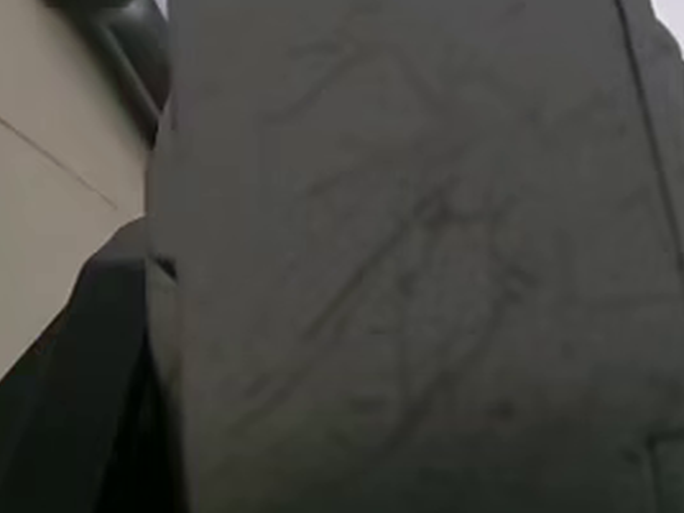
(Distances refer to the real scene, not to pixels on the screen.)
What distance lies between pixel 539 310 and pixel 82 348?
0.107ft

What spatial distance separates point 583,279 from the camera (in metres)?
0.062

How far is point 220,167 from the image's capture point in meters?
0.067

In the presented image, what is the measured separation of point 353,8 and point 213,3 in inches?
0.42

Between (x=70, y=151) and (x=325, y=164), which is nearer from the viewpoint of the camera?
(x=325, y=164)

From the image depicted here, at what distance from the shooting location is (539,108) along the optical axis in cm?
6.7

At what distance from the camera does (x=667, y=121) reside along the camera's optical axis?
0.217ft

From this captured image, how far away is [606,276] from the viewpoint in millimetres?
62

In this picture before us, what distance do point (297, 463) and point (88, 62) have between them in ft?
1.372

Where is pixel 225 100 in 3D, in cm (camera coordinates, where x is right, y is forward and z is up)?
(-0.8, 6.9, 1.1)

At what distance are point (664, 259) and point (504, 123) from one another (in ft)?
0.044

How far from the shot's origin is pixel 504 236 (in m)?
0.064

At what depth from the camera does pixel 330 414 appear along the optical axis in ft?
0.202

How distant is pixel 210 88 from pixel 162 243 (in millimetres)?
12

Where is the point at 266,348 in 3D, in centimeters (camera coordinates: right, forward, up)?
(-0.5, 6.2, -0.6)

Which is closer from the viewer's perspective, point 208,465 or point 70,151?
point 208,465

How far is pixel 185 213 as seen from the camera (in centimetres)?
6.6

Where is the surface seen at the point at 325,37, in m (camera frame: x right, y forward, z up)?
(-0.001, 0.070, 0.016)

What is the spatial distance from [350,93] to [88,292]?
2.8 cm

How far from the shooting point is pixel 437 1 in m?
0.071
